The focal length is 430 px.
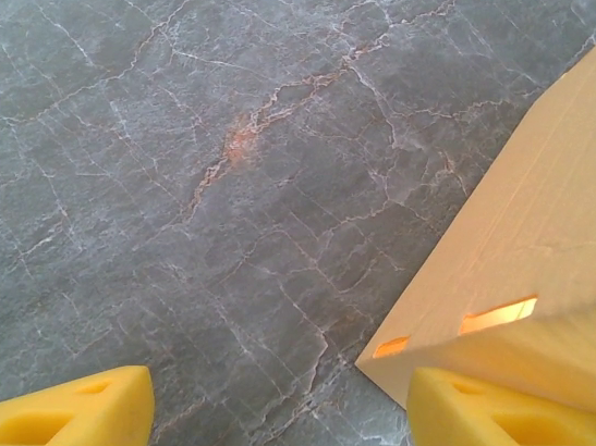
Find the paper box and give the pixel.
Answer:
(543,239)

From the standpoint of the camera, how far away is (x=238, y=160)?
0.500 ft

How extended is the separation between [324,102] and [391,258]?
6.6 cm

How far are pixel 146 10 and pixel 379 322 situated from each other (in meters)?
0.15

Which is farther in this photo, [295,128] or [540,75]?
[540,75]

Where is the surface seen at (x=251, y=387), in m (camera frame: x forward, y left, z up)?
(0.129, 0.014, -0.050)

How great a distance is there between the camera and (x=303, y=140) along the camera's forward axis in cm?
16.2

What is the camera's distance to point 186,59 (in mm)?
160

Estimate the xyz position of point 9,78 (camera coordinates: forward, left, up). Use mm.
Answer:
(139, 98, 49)

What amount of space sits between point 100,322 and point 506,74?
0.20 meters

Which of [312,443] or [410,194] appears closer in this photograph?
[312,443]

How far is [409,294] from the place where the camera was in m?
0.14

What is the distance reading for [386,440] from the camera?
0.441ft

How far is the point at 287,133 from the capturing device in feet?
0.53

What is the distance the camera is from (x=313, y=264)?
5.79 inches

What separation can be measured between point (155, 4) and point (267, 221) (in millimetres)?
98

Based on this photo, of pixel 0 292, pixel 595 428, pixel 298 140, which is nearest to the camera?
pixel 595 428

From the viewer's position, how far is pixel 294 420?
12.9cm
